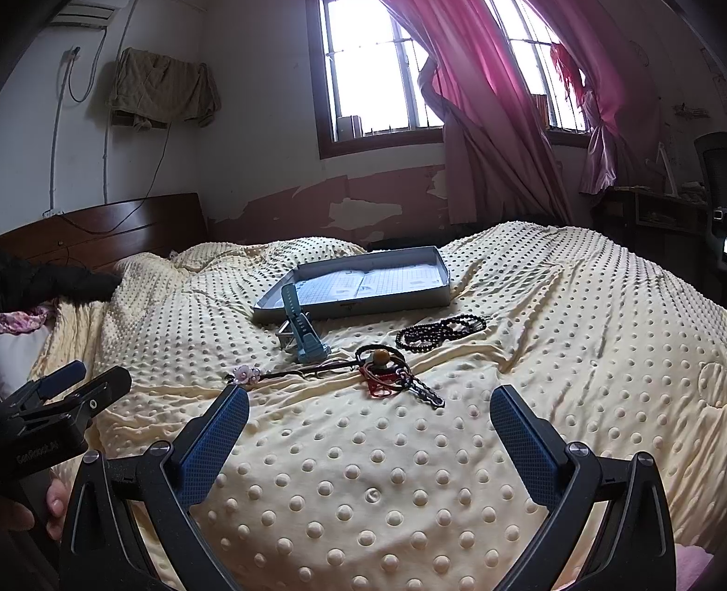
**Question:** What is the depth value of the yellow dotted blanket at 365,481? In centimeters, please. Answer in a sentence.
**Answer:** The yellow dotted blanket at 365,481 lies at roughly 15.8 centimeters from the camera.

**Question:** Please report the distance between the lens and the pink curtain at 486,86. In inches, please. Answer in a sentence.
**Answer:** The pink curtain at 486,86 appears at a camera distance of 37.6 inches.

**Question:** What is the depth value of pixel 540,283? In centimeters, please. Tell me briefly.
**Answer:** The range from the camera to pixel 540,283 is 40.2 centimeters.

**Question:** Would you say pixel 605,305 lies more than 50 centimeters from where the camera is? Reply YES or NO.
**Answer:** NO

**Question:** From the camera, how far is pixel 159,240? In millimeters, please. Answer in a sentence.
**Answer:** In this image, the depth of pixel 159,240 is roughly 1242 millimeters.

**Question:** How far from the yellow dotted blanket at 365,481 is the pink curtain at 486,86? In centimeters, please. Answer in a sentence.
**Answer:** The 3D distance between the pink curtain at 486,86 and the yellow dotted blanket at 365,481 comes to 145.4 centimeters.

